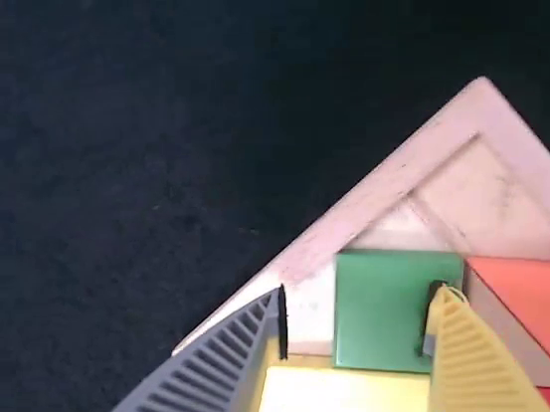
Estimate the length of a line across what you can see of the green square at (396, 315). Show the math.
Actual span: about 3.6 cm
Edges: (394, 371), (400, 250)
Span in the image = sqrt((400 - 394)^2 + (371 - 250)^2) = 121 px
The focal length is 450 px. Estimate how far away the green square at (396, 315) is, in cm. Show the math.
Distance = focal length * actual span / span in the image = 450 * 3.6 / 121 = 13.4 cm
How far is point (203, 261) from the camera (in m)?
0.135
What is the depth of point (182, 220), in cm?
13.3
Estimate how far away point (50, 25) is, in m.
0.123
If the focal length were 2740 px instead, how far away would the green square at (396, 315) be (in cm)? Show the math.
Distance = focal length * actual span / span in the image = 2740 * 3.6 / 121 = 81.5 cm
